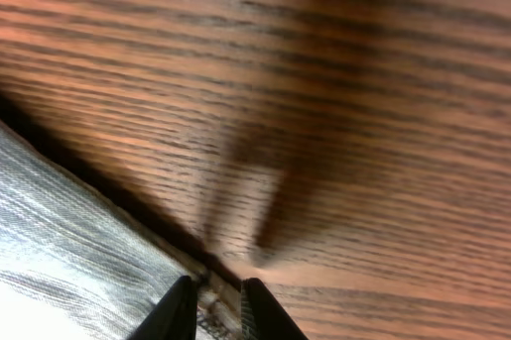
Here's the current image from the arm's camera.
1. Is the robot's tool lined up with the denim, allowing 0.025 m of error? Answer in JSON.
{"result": false}
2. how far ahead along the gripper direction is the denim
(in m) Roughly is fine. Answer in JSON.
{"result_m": 0.01}
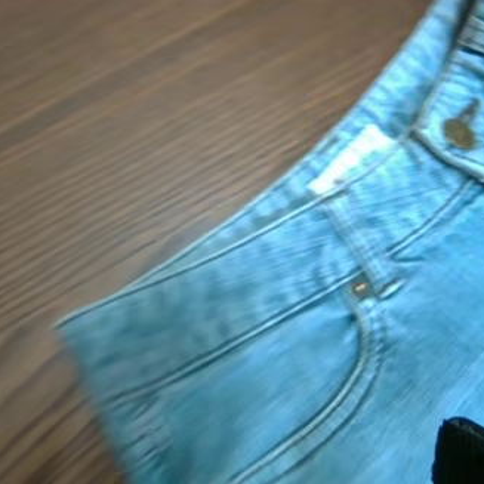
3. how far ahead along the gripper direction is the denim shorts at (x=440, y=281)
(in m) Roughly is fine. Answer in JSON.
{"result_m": 0.13}
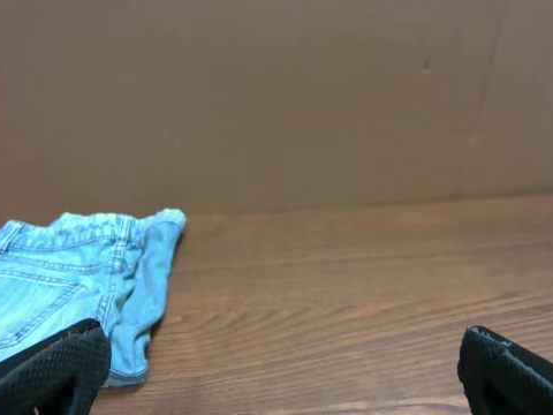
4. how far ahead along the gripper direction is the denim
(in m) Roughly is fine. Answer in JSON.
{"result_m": 0.28}
